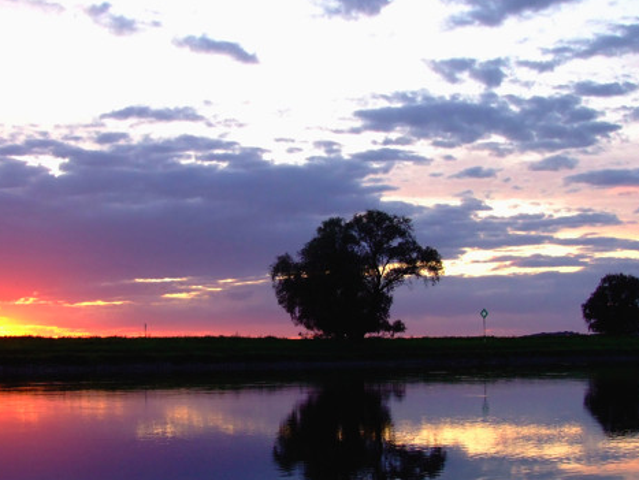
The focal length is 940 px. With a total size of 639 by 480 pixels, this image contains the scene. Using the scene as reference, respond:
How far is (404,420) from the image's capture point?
1273 inches

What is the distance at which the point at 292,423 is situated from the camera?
1240 inches

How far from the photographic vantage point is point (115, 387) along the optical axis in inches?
2078

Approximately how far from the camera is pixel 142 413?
35.1 m

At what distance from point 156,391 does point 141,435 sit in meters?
22.0

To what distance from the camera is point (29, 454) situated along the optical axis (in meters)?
23.1

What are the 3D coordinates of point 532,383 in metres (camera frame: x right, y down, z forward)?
(13.07, 8.92, 57.90)

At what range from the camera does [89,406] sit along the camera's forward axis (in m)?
38.7

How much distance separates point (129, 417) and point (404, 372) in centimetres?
4590

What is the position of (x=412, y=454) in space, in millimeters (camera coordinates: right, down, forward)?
(2285, 5317, 22870)

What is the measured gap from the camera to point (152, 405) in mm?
39218

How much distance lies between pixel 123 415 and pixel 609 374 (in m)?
48.4

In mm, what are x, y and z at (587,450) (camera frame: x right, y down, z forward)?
(6751, 5353, 23705)

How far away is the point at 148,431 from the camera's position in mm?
28526

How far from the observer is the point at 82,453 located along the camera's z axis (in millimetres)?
23289
